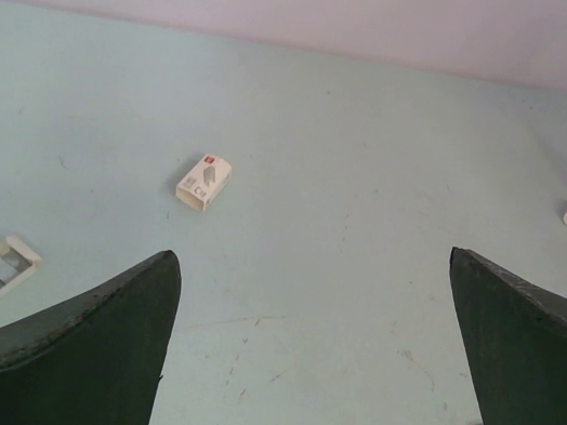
Not the pixel distance, the real one: how far is point <448, 390> from point <68, 82>?
=> My estimate is 0.474 m.
Report the depth value at point <448, 390>.
=> 0.397 m from the camera.
For the log: distance between point <292, 381> and point <42, 5>?
=> Straight line: 0.497 m.
When you look at this photo, can you tell me which of the two, point <89, 297> or point <200, 350>, is positioned farther away from the camera that took it?
=> It would be point <200, 350>.
